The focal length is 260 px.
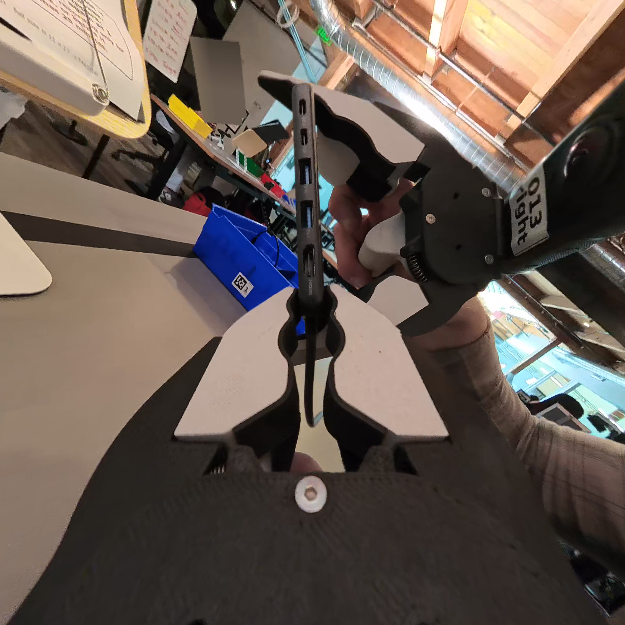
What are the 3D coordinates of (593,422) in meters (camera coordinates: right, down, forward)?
(3.527, 1.373, 3.286)

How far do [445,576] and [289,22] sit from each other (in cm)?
606.6

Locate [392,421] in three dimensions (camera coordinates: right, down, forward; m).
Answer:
(0.020, 0.027, 0.066)

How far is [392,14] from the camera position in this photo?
109.49 inches

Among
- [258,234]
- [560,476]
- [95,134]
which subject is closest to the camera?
[560,476]

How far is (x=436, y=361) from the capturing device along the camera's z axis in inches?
9.87

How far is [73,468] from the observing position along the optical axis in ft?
0.573

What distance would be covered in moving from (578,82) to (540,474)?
13.159 ft

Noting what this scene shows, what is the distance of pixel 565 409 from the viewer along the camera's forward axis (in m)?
1.746

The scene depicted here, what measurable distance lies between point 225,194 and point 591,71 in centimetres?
382.0

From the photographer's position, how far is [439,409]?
6.9 cm

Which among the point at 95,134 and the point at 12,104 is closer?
the point at 12,104

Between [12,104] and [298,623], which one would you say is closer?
[298,623]

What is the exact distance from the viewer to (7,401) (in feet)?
0.579

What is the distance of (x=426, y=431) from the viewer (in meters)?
0.064

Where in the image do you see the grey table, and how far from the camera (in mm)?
(101, 321), 270 mm

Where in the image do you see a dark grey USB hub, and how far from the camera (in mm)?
[307,189], 119 mm

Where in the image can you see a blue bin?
(243, 257)

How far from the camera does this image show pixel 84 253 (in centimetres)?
32.1

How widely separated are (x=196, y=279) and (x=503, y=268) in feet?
1.439
